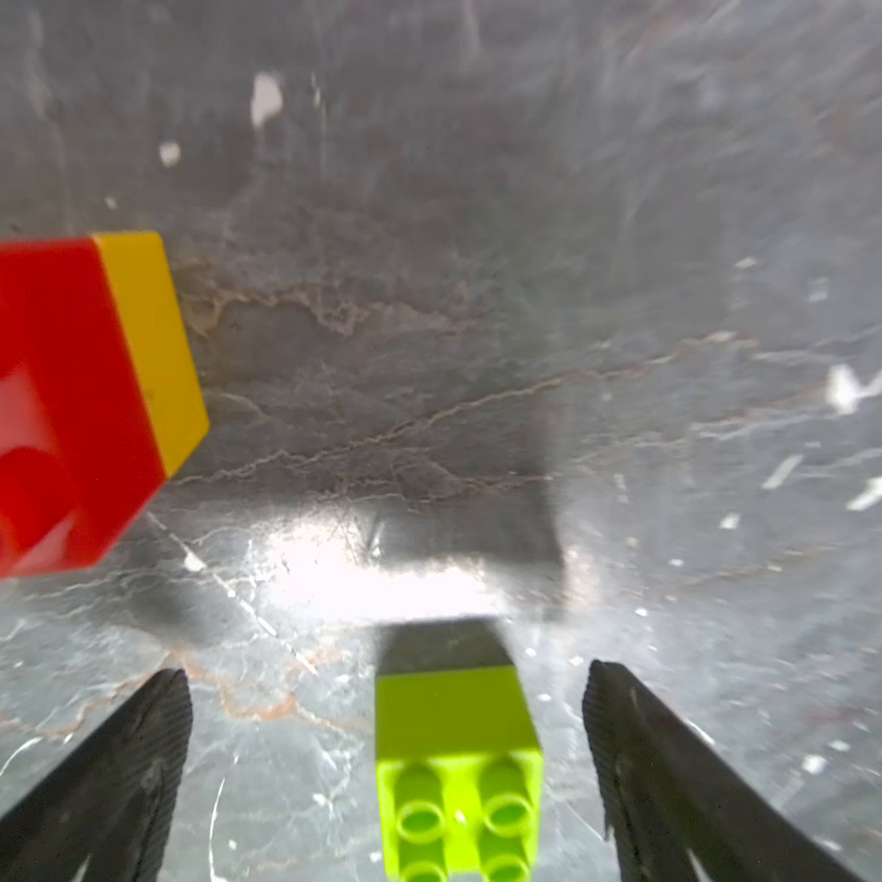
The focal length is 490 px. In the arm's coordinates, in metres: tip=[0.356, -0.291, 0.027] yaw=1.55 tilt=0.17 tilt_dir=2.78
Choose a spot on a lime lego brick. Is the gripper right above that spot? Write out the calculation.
Lime lego brick: at (455, 764)
Going straight down, the gripper lands at: (386, 654)
Offset right in the picture ≈ 0.011 m
Offset up in the picture ≈ -0.007 m
Picture right, in the arm's axes = (cos(yaw), sin(yaw)) = (cos(1.55), sin(1.55)) = (0.021, 1.000)
Picture up, in the arm's axes = (-sin(yaw), cos(yaw)) = (-1.000, 0.021)
Move = offset right * picture right + offset up * picture up = 0.011 * (0.021, 1.000) + (-0.007) * (-1.000, 0.021) = (0.007, 0.011) m
Goal = tip + move = (0.356, -0.291) + (0.007, 0.011) = (0.363, -0.280) m
Length of the move = sqrt(0.007^2 + 0.011^2) = 0.013 m
Lined up (within 0.02 m)? 0.013 < 0.02, so yes
